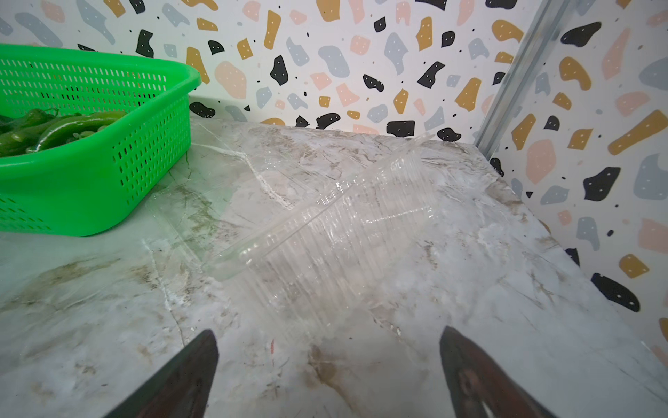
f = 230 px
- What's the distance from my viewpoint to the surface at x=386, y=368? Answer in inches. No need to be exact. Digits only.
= 7
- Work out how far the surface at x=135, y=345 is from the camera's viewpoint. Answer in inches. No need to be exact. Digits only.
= 6
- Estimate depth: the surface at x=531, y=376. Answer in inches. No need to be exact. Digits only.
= 7
